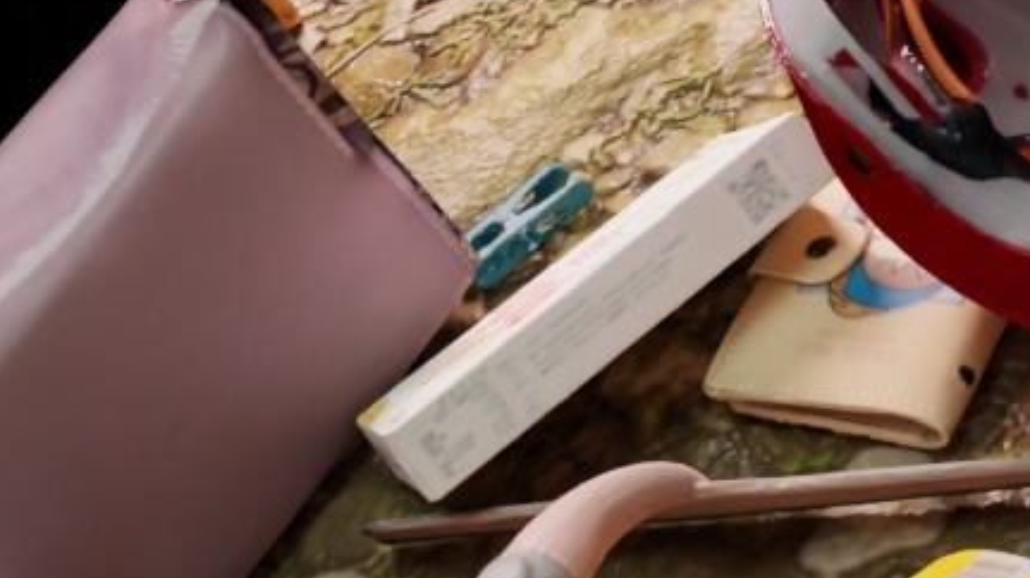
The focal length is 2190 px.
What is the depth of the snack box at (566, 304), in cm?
67.4
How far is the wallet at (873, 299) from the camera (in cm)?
65.9
